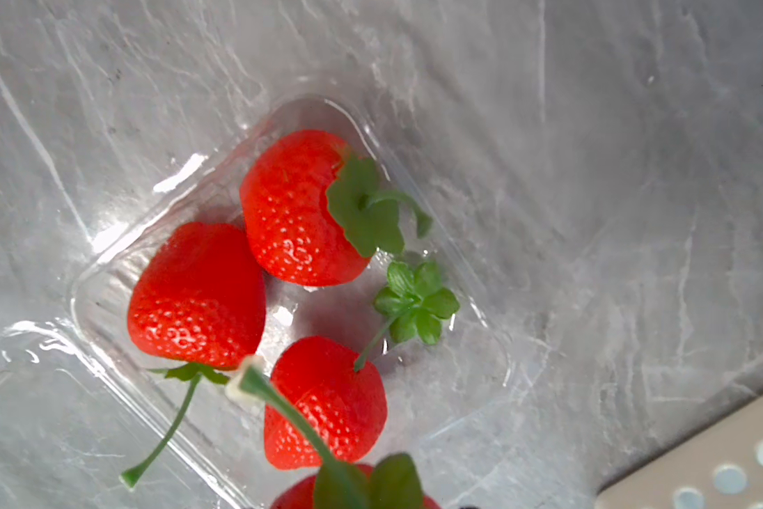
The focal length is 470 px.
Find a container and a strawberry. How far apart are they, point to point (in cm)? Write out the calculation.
Container: pixel (5, 502), depth ~ 19.9 cm
Strawberry: pixel (321, 215), depth ~ 11.7 cm
Offset in the image plane ~ 17.6 cm
Depth offset = 19.9 - 11.7 = 8.2 cm
Straight-line distance = sqrt(offset in the image plane**2 + depth offset**2) = sqrt(17.6**2 + 8.2**2) = 19.4 cm
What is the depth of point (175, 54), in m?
0.137
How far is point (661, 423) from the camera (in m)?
0.176
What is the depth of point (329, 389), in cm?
14.1
